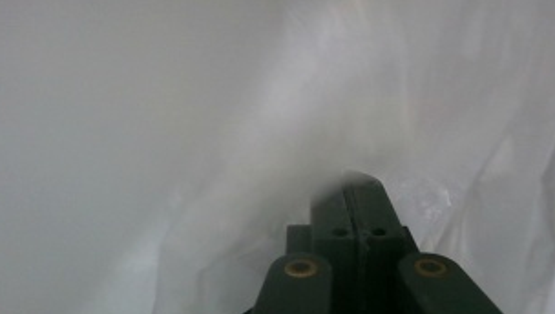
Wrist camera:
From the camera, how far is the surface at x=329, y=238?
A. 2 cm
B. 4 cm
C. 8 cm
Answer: C
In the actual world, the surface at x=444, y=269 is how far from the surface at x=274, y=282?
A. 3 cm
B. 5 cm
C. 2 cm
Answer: A
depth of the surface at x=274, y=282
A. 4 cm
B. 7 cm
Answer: B
